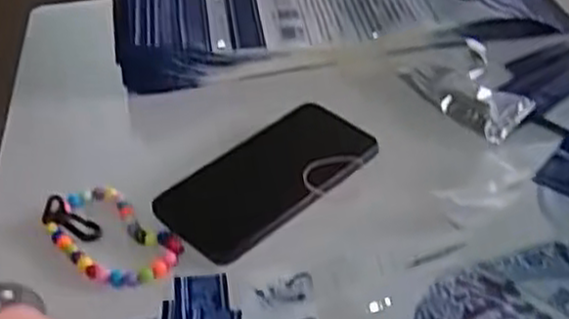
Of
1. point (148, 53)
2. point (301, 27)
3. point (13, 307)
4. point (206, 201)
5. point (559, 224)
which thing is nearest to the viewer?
point (13, 307)

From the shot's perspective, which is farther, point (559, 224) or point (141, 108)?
point (141, 108)

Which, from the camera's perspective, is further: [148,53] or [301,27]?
[301,27]

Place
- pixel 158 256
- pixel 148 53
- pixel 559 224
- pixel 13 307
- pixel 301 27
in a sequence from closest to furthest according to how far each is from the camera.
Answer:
pixel 13 307 < pixel 559 224 < pixel 158 256 < pixel 148 53 < pixel 301 27

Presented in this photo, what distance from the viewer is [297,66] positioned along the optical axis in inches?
26.23

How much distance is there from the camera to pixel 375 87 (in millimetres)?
670

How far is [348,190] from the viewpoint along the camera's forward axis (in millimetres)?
546

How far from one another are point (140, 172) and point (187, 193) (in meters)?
0.133

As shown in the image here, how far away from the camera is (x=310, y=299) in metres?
0.427

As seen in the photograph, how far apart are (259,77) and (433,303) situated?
1.031 ft

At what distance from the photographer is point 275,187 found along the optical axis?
0.570 meters

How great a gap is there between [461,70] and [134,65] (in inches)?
10.71

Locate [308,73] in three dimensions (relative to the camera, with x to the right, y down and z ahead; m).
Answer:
(0.021, -0.074, 0.674)

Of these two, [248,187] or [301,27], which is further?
[301,27]

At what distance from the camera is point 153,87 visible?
66.7 centimetres

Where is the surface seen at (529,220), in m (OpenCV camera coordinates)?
(0.141, 0.035, 0.446)

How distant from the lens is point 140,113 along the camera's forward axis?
0.670m

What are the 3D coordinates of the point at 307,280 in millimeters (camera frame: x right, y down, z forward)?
(13, 68, 440)

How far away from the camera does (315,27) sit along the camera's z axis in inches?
28.92

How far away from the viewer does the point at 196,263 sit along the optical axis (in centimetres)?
49.8

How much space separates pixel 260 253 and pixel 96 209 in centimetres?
12.0

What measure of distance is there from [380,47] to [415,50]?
0.110 feet

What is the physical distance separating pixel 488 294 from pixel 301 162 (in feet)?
0.663
